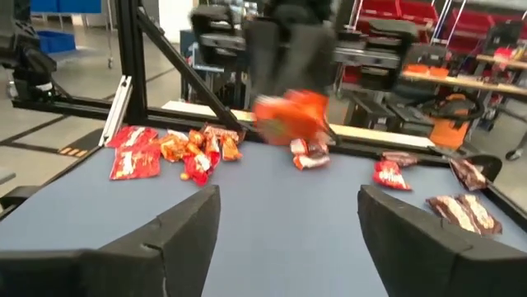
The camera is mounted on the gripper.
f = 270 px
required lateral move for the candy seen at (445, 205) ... right
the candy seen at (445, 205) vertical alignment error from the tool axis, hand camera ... 17.2 cm down
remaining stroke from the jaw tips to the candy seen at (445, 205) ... 26.2 cm
